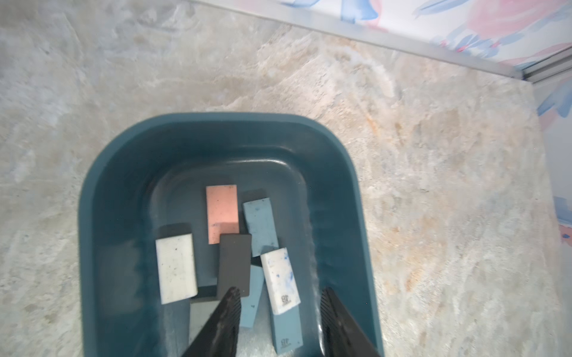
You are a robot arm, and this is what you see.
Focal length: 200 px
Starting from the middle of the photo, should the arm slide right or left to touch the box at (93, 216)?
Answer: Left
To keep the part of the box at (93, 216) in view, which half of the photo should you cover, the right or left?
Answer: Right
